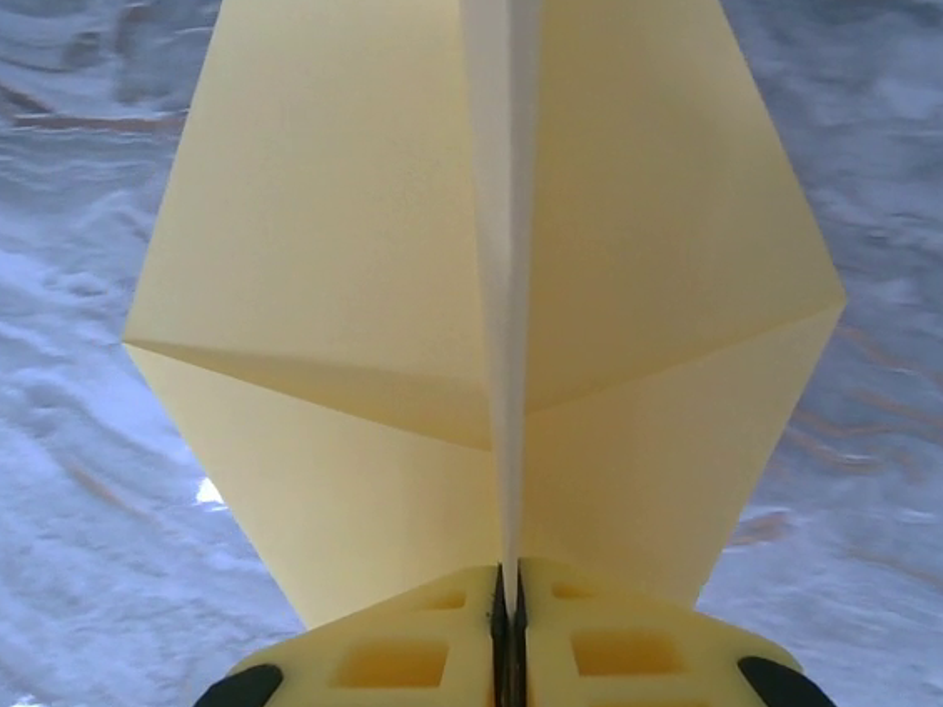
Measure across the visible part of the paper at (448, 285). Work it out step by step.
Real size ≈ 12.2 cm
Edges: (139, 285), (838, 285)
Size in the image = 838 - 139 = 699 px
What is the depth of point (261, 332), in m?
0.11
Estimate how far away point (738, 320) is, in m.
0.11
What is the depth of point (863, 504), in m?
0.13
